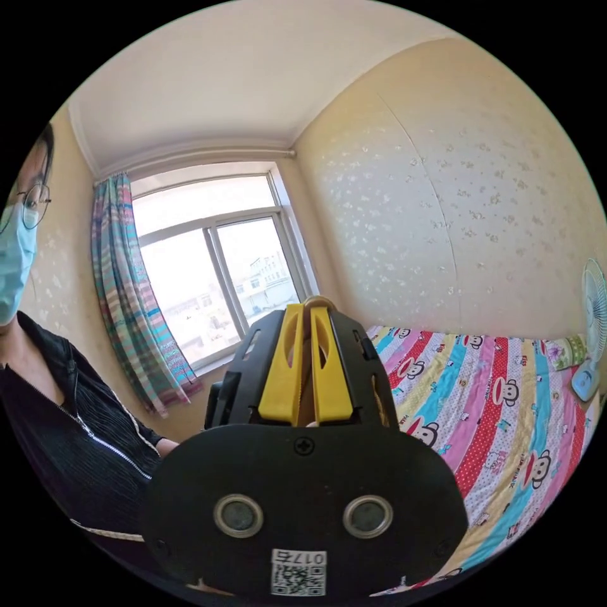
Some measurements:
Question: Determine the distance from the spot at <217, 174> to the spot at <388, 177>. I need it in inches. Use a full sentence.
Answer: The spot at <217, 174> and the spot at <388, 177> are 67.1 inches apart.

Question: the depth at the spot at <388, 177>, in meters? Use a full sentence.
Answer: The spot at <388, 177> is at a depth of 1.038 meters.

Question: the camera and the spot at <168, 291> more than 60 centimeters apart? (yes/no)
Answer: yes

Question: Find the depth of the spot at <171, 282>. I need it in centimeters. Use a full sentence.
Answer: The spot at <171, 282> is at a depth of 134.1 centimeters.

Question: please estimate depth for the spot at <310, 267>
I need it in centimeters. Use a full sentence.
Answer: The spot at <310, 267> sits 185.2 centimeters from the camera.

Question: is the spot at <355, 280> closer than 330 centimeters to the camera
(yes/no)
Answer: yes

